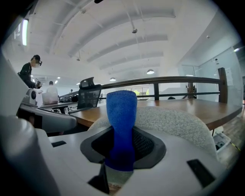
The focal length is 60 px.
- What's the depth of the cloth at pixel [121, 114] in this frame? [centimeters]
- The camera is 9 centimeters from the cloth at pixel [121, 114].
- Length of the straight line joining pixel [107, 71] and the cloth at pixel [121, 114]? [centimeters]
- approx 597 centimeters
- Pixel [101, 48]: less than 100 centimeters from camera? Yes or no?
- no
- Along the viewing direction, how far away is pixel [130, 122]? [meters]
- I'd estimate 0.09 meters.
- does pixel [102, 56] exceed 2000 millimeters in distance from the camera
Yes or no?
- yes
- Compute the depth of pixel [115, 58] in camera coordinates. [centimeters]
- 378 centimeters from the camera.
